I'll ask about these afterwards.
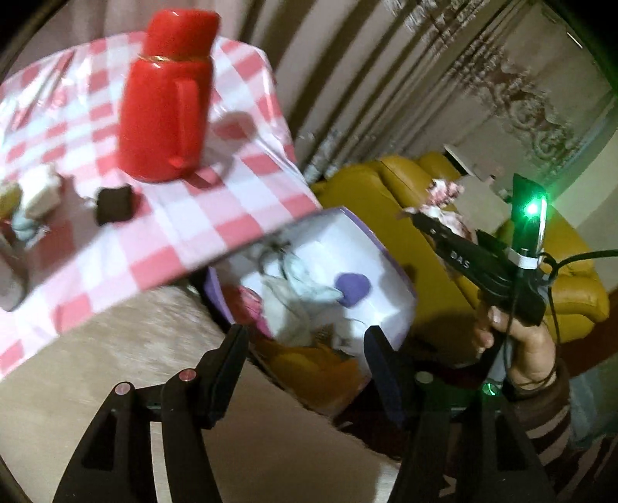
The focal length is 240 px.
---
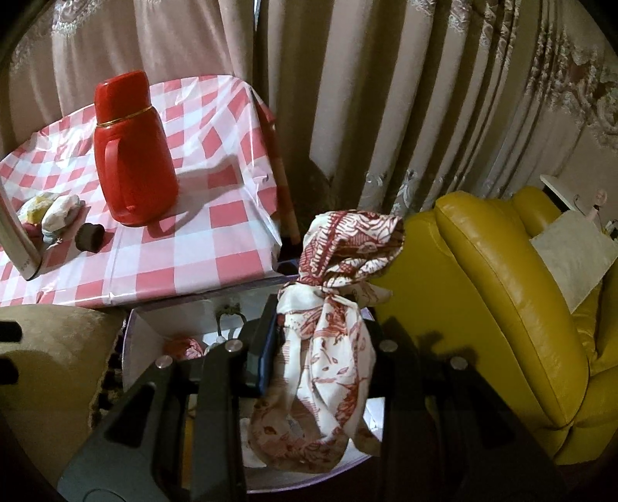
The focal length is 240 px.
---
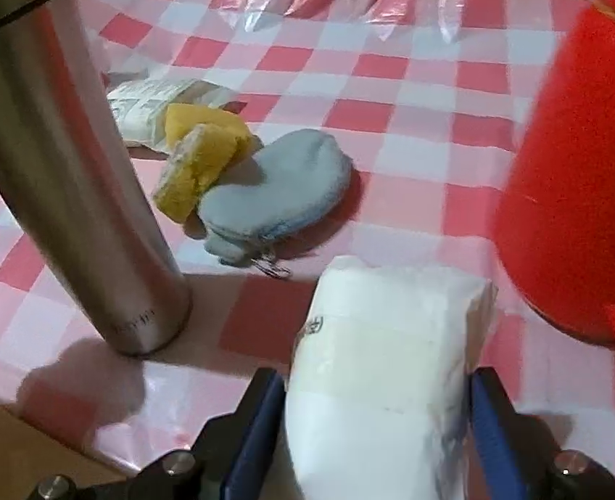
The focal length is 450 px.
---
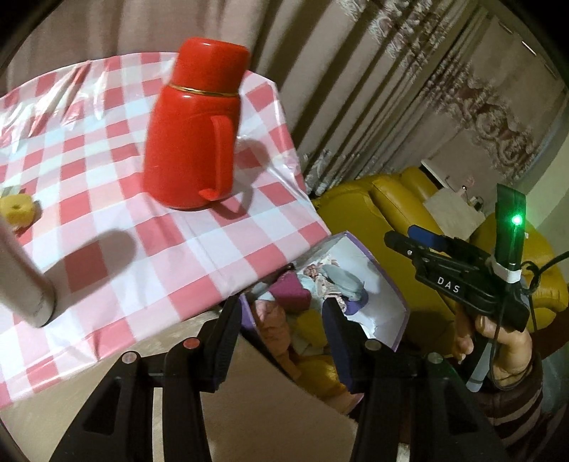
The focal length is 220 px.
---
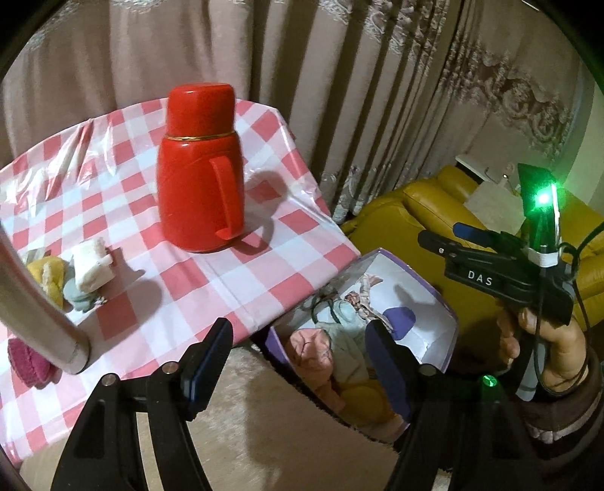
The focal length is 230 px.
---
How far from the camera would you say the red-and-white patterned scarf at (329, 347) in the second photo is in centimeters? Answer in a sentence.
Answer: Seen from the camera, the red-and-white patterned scarf at (329, 347) in the second photo lies at a depth of 7.9 cm.
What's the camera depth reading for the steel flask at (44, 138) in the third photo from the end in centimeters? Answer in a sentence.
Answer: The steel flask at (44, 138) in the third photo from the end appears at a camera distance of 14.1 cm.
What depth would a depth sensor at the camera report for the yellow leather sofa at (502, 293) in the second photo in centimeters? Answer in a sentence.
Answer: Seen from the camera, the yellow leather sofa at (502, 293) in the second photo lies at a depth of 31.0 cm.
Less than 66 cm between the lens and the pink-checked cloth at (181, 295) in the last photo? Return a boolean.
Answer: True
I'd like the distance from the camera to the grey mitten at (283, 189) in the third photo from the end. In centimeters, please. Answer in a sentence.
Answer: The range from the camera to the grey mitten at (283, 189) in the third photo from the end is 29.0 cm.
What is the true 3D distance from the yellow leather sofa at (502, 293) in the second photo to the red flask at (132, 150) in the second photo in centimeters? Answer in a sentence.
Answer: The direct distance between the yellow leather sofa at (502, 293) in the second photo and the red flask at (132, 150) in the second photo works out to 60.8 cm.
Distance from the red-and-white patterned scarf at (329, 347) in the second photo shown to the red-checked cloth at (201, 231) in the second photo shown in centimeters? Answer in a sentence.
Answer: The distance from the red-checked cloth at (201, 231) in the second photo shown to the red-and-white patterned scarf at (329, 347) in the second photo shown is 28.5 cm.
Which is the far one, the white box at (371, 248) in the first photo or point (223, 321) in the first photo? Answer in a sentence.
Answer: Checking the white box at (371, 248) in the first photo against point (223, 321) in the first photo, the farther from the camera turns out to be the white box at (371, 248) in the first photo.
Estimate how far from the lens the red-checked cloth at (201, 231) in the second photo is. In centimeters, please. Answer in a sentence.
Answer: The distance between the lens and the red-checked cloth at (201, 231) in the second photo is 30.9 cm.
